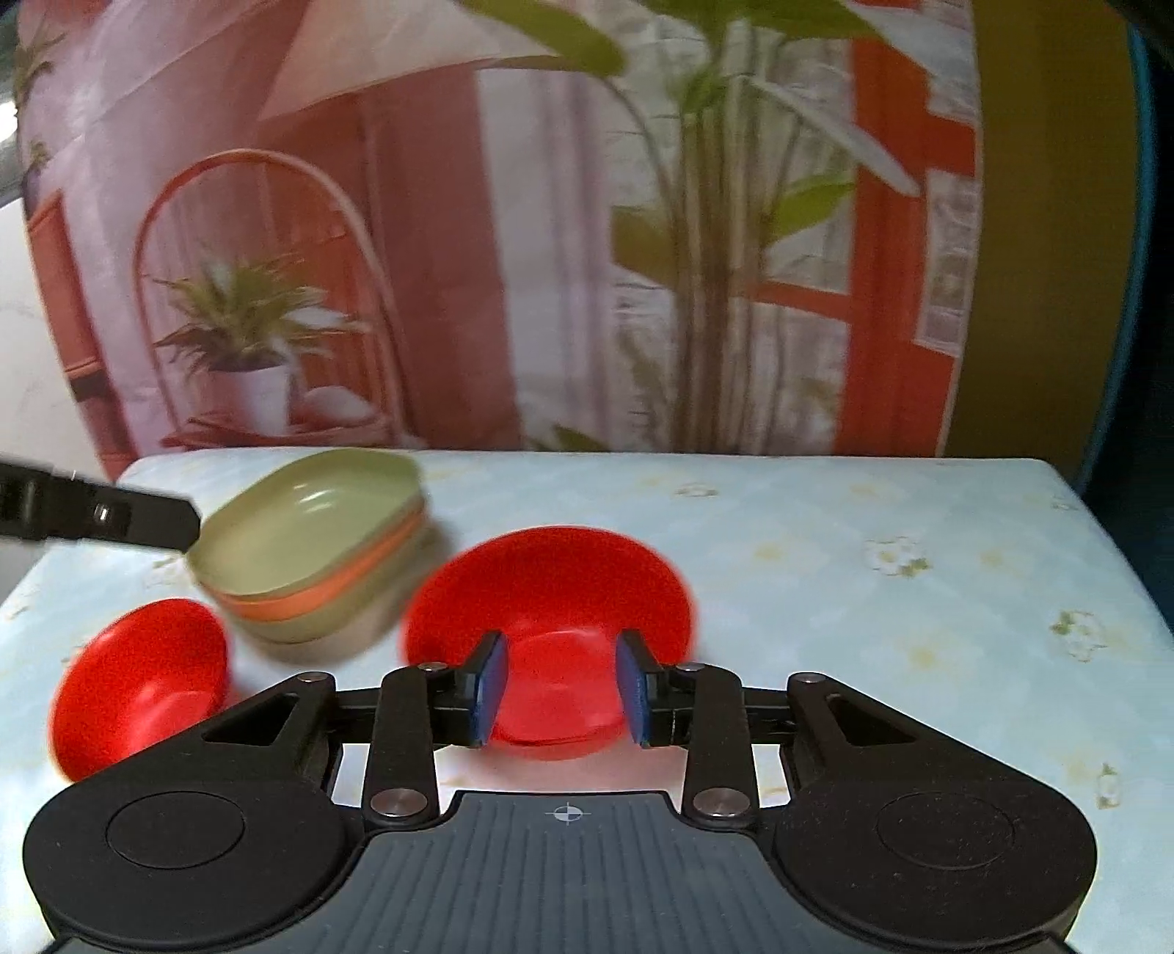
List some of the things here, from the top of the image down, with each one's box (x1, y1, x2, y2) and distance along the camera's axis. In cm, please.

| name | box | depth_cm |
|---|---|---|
| green bowl | [186, 448, 423, 600] | 35.1 |
| orange bowl | [205, 503, 426, 622] | 25.1 |
| green bowl | [221, 523, 434, 644] | 32.6 |
| red bowl | [404, 527, 693, 760] | 26.4 |
| red bowl | [49, 599, 229, 782] | 23.5 |

